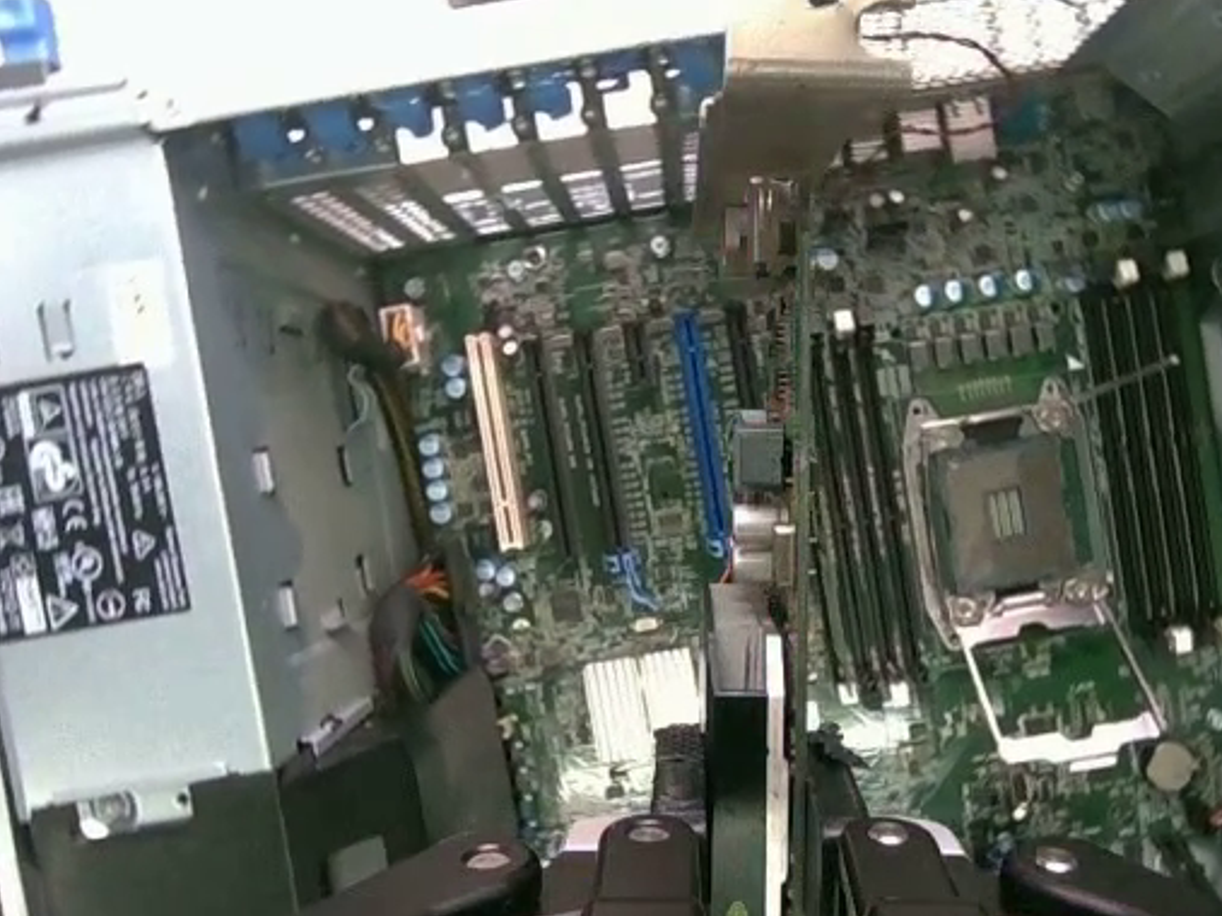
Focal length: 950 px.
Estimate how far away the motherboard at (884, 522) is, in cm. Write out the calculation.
Physical span ≈ 30.2 cm
Opposite edges: (478, 598), (1213, 461)
Span in pixels = √((1213 - 478)² + (598 - 461)²) = 748 px
Depth = focal length · physical span / span in pixels = 950 · 30.2 / 748 = 38.4 cm
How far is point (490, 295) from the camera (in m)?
0.380
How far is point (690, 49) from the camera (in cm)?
25.5
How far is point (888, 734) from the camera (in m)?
0.385
